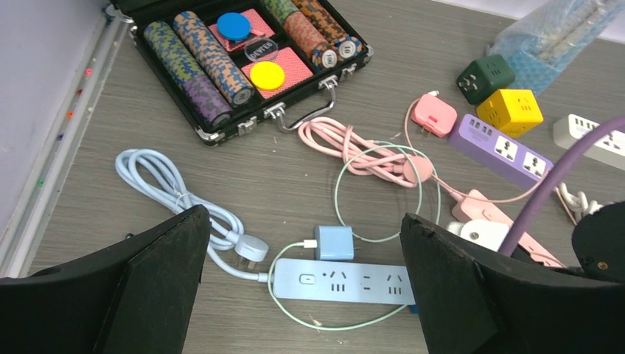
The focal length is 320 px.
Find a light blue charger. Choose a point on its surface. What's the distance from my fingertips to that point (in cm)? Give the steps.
Where the fingertips would meet: at (305, 217), depth: about 14.9 cm
Light blue charger: at (334, 242), depth: about 38.5 cm
Ahead = object depth - fingertip depth = 38.5 - 14.9 = 23.6 cm
Right of the fingertips: about 2.9 cm
Down from the fingertips: about 5.9 cm
Straight-line distance = sqrt(ahead^2 + right^2 + down^2) = sqrt(23.6^2 + 2.9^2 + 5.9^2) = 24.5 cm
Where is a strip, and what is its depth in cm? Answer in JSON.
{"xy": [343, 279], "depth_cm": 37.1}
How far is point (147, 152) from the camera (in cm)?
38.6
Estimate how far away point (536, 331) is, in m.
0.062
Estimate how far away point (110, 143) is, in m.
0.407
